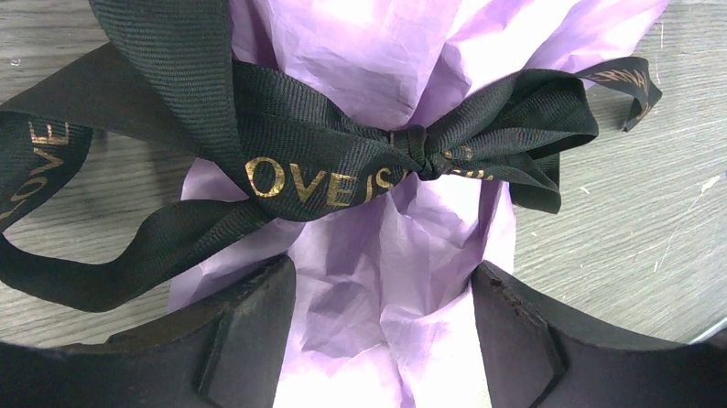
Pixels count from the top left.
**Question:** What lateral offset separates the black ribbon at x=160, y=89 from the gripper's fingertips (meters)? No need to be exact.
**Answer:** 0.04 to the left

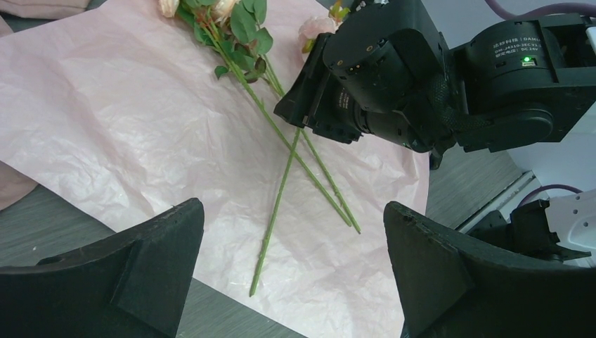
**Question:** What lateral offset separates the bouquet at x=226, y=21 from the gripper's fingertips (meters)? No need to be exact.
**Answer:** 0.10 to the left

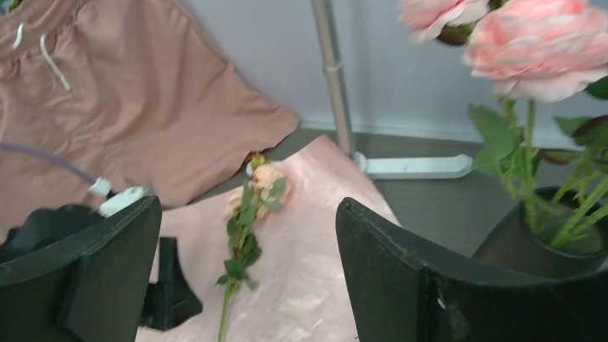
**Question:** What lateral offset separates the bouquet at x=540, y=41 from the gripper's fingertips (meters)? No need to be exact.
**Answer:** 0.17 to the right

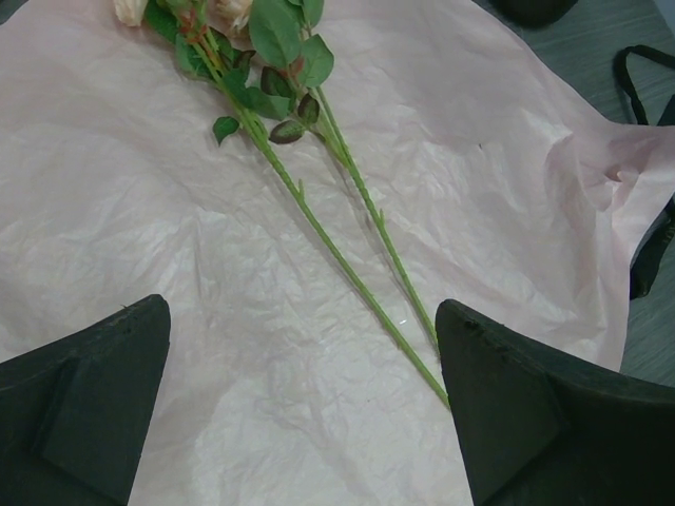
**Question:** What lateral offset separates the bouquet at x=248, y=46 from the gripper's fingertips (meters)? No need to be exact.
**Answer:** 0.05 to the left

